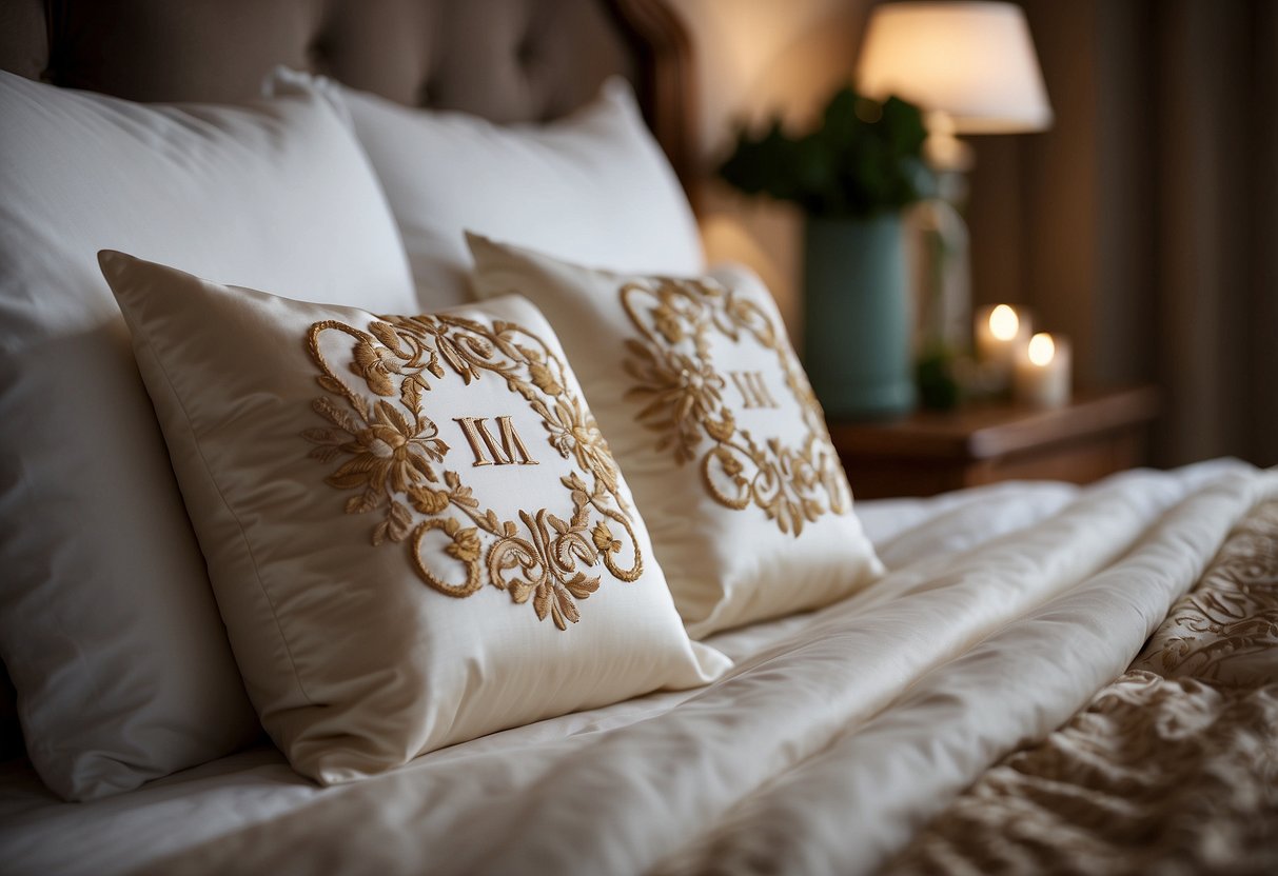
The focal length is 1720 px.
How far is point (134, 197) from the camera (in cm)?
130.4
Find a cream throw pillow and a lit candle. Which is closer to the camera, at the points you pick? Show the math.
Cream throw pillow: pixel (402, 519), depth ≈ 122.1 cm
Lit candle: pixel (1000, 341), depth ≈ 253.5 cm
Compare the depths: 122.1 < 253.5
Answer: cream throw pillow
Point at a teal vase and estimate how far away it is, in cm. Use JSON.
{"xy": [858, 316], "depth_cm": 229.1}
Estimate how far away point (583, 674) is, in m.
1.277
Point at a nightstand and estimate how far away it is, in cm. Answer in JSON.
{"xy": [996, 443], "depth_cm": 214.3}
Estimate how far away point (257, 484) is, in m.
1.227
